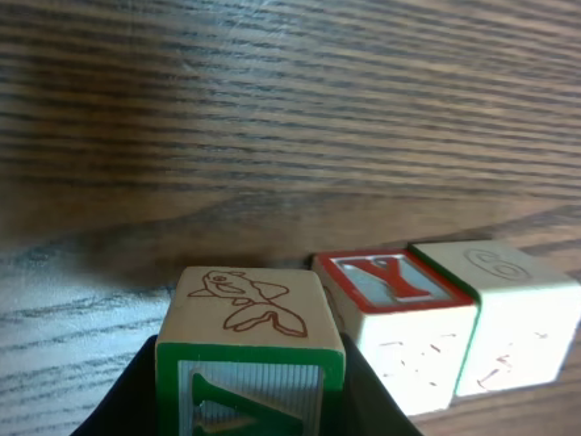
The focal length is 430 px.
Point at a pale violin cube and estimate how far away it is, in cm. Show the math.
Location: (249, 352)
Edges: (155, 354), (343, 355)
Size in the image = sqrt((343 - 155)^2 + (355 - 354)^2) = 188 px
True size: about 3.2 cm
Depth = focal length * true size / size in the image = 430 * 3.2 / 188 = 7.3 cm
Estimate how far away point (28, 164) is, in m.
0.091
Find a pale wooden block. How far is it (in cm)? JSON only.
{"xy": [533, 300], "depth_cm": 10.0}
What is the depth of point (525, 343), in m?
0.104
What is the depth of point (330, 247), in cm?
11.6
